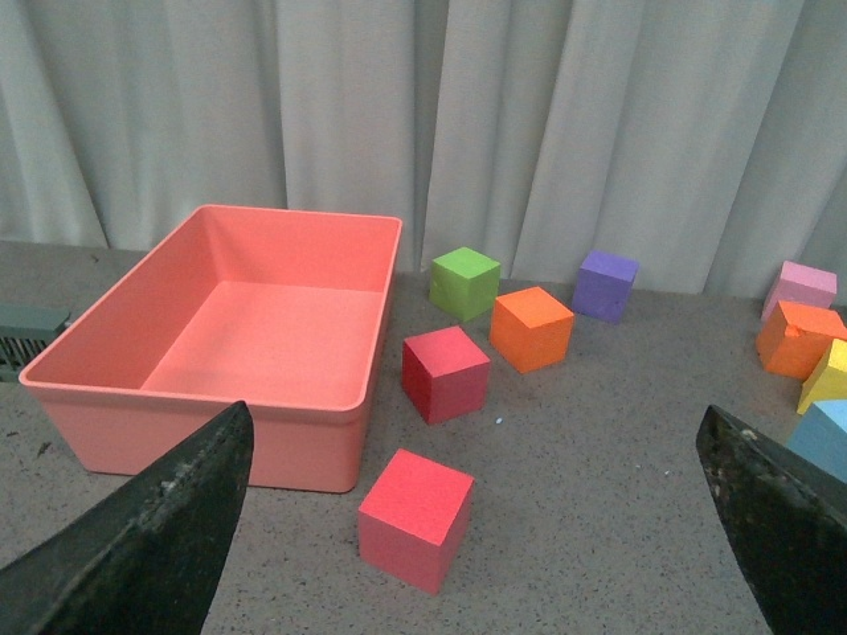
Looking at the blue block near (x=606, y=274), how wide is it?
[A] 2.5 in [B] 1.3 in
A

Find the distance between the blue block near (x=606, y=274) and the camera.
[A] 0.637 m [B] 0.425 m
A

